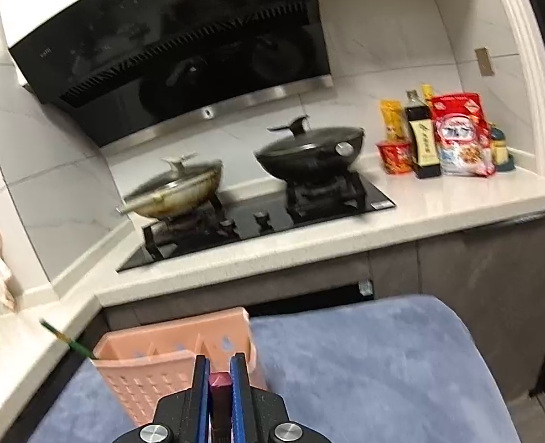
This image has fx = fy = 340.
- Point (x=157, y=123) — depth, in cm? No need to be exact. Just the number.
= 116
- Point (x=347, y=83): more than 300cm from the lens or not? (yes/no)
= no
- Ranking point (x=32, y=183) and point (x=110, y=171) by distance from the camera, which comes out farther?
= point (x=110, y=171)
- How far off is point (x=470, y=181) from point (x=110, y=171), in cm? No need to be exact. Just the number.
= 129
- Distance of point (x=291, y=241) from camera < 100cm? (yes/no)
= yes
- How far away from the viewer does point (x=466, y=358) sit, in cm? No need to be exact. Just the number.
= 38
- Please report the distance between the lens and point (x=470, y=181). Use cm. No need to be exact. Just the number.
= 87
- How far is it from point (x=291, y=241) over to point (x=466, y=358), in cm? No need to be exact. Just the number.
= 46
